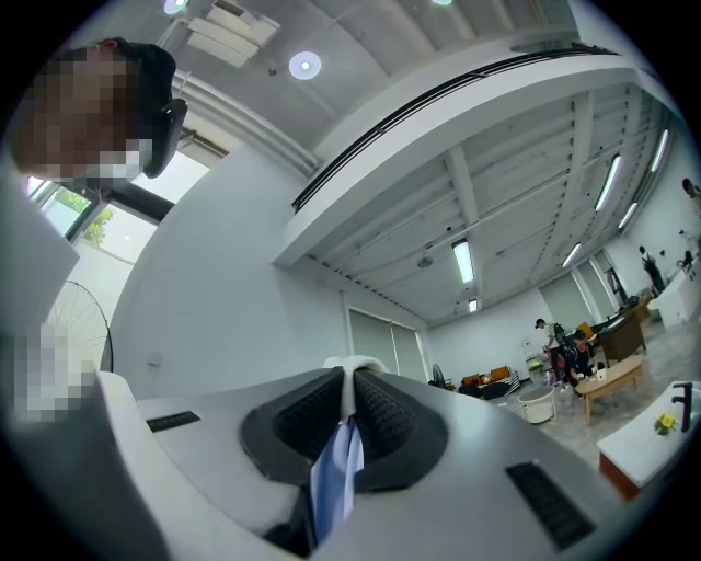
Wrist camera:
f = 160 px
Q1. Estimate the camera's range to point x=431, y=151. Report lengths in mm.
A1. 898 millimetres

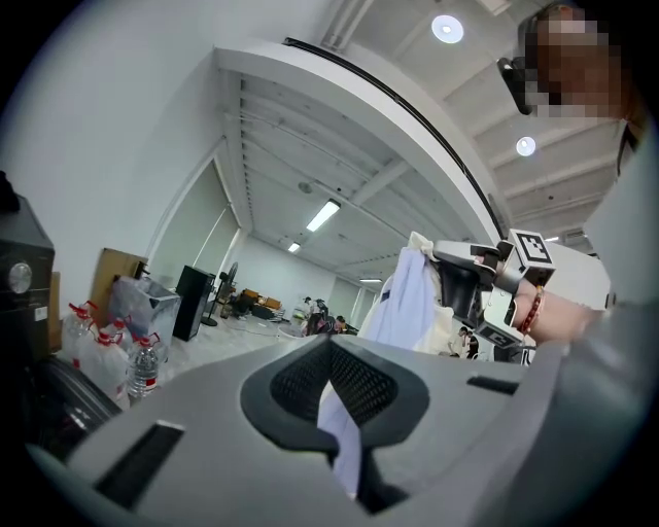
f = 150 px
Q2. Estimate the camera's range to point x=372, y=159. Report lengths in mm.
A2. 1562 millimetres

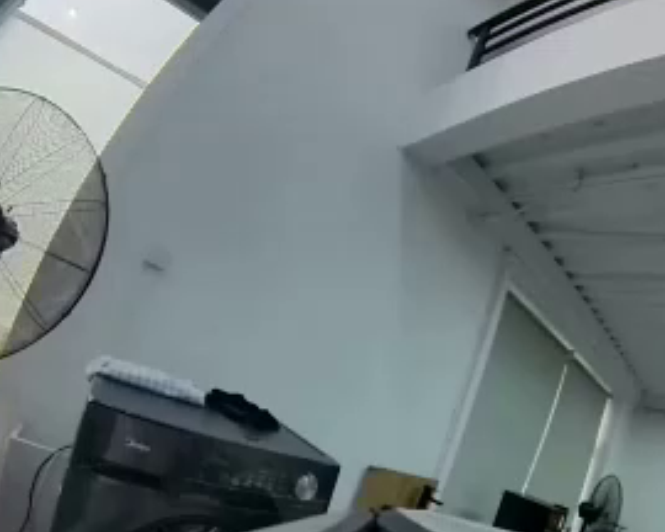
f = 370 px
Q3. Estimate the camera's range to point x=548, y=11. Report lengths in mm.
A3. 1938 millimetres

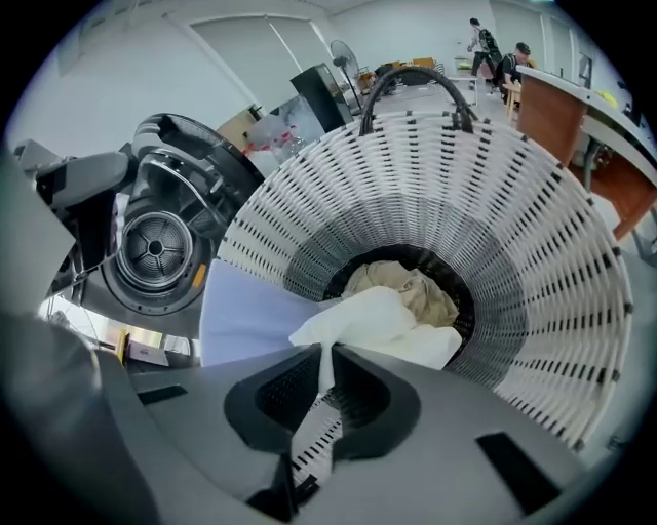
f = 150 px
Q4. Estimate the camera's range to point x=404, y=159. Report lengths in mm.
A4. 183 millimetres

